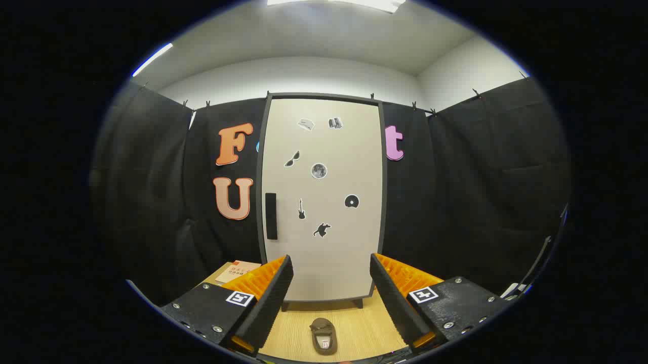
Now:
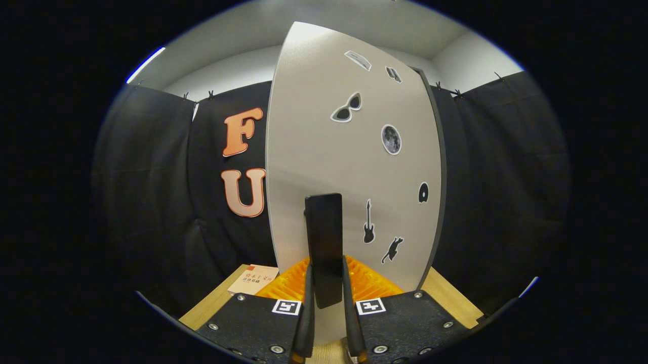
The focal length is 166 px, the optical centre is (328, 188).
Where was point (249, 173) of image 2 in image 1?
[238, 181]
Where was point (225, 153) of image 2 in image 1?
[217, 162]
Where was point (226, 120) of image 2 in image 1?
[220, 132]
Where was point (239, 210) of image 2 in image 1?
[227, 213]
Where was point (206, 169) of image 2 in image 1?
[200, 174]
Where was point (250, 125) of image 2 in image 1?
[241, 138]
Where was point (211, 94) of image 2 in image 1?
[208, 104]
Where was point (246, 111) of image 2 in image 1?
[239, 125]
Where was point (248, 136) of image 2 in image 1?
[239, 149]
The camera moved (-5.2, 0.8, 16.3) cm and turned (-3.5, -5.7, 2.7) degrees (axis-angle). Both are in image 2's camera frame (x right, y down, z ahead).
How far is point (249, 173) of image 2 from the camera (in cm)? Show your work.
Match in image 1: (238, 181)
Lens distortion: too large to triangulate
Estimated depth ≈ 77.9 cm
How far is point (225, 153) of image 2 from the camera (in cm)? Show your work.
Match in image 1: (217, 162)
Lens distortion: too large to triangulate
Estimated depth ≈ 78.5 cm
